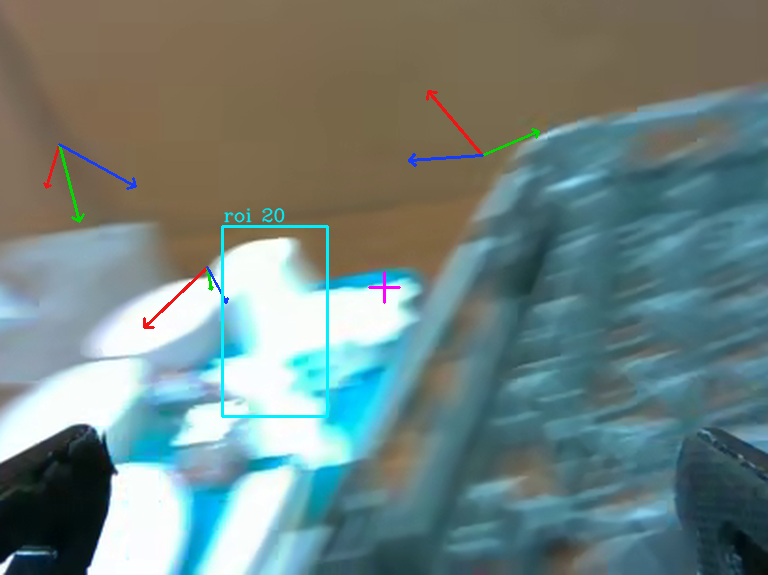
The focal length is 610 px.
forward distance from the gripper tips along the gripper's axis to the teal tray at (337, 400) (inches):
10.4
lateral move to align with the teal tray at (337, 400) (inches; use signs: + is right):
-1.6
